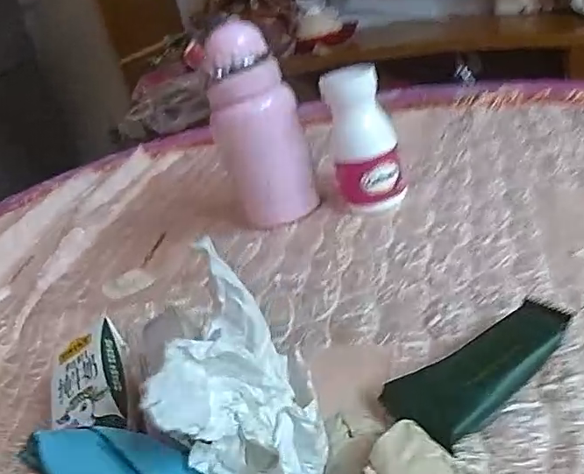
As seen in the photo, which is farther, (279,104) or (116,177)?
(116,177)

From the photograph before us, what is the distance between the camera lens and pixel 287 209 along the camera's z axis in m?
0.440

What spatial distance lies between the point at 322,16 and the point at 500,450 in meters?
1.535

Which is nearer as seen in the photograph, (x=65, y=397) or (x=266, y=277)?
(x=65, y=397)

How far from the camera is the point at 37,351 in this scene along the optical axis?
1.412ft

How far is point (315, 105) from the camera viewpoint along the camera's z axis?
30.60 inches

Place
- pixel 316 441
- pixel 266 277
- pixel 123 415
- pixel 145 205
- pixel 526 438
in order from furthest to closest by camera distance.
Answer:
1. pixel 145 205
2. pixel 266 277
3. pixel 123 415
4. pixel 526 438
5. pixel 316 441

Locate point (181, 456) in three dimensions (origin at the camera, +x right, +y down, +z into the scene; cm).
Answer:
(-4.0, 7.1, 17.1)

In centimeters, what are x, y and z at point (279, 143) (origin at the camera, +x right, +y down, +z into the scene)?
(-1.2, -7.3, 41.6)

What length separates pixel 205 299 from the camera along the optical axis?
1.270 feet

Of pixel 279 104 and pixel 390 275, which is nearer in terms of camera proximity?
pixel 390 275

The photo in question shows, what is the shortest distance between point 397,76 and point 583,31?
523 millimetres

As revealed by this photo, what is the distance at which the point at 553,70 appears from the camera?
1265mm

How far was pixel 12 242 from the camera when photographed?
0.714m

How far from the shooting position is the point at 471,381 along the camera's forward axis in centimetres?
21.1

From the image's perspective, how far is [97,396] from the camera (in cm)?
26.4

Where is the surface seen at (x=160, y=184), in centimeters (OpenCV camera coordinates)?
(-17.0, -7.5, 68.7)

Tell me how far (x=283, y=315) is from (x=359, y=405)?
100mm

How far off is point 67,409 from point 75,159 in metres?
2.118

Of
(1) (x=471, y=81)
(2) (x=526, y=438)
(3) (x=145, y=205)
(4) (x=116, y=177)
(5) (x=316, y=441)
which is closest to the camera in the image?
(5) (x=316, y=441)

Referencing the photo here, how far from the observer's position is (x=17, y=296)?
0.571 metres

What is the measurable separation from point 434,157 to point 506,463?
33.7 cm

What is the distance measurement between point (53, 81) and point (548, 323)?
90.98 inches
